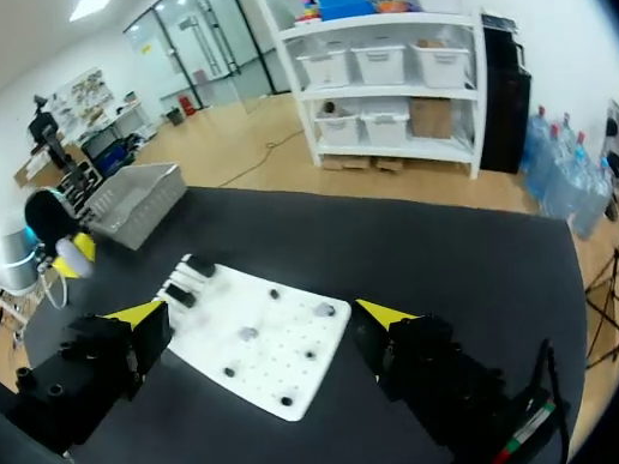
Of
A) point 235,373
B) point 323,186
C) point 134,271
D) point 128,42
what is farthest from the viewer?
point 128,42

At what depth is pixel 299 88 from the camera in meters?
1.398

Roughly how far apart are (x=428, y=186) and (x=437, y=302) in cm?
137.5

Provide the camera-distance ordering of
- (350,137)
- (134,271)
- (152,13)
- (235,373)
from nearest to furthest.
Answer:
(235,373) < (134,271) < (350,137) < (152,13)

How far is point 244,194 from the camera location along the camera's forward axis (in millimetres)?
515

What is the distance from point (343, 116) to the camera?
1.457 meters

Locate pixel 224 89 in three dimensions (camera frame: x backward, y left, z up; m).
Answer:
(-3.536, 1.327, 2.360)

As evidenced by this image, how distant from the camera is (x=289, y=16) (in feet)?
4.041

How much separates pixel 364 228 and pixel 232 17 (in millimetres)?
3683

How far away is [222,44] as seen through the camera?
231.4 centimetres

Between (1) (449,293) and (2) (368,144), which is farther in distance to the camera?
(2) (368,144)

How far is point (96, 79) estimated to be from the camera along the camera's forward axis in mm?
2502

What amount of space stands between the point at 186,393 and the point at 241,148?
2.415m

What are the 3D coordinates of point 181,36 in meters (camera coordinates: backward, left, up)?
(-2.797, 1.935, 3.179)

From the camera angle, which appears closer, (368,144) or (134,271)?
(134,271)

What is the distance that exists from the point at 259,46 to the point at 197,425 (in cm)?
379.4

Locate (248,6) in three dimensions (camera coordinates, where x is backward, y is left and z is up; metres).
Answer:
(-2.259, 0.649, 2.938)

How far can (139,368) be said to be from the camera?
2.53 inches

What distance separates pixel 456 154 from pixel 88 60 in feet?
16.916

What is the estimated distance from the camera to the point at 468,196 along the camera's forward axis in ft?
4.360

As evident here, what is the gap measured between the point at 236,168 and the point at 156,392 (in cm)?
206.9

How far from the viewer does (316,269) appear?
1.171ft

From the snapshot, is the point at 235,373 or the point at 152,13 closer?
the point at 235,373
